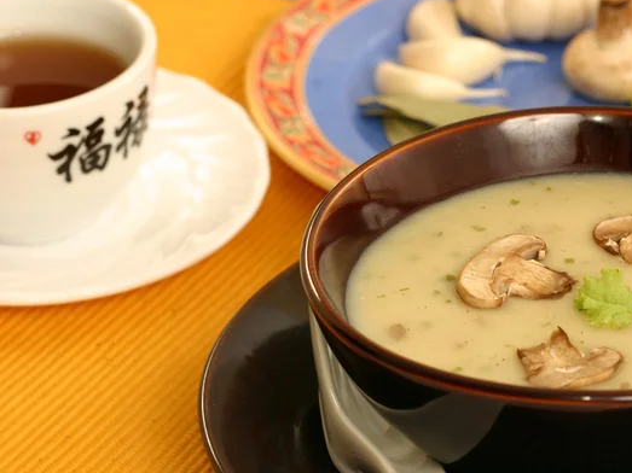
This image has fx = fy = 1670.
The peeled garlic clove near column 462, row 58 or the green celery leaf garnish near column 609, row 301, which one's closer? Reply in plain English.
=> Out of the green celery leaf garnish near column 609, row 301 and the peeled garlic clove near column 462, row 58, closest to the camera is the green celery leaf garnish.
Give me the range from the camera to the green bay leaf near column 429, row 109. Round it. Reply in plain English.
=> The depth at the green bay leaf near column 429, row 109 is 18 inches.
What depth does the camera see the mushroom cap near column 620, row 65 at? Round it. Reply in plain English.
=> The distance between the lens and the mushroom cap near column 620, row 65 is 19 inches.
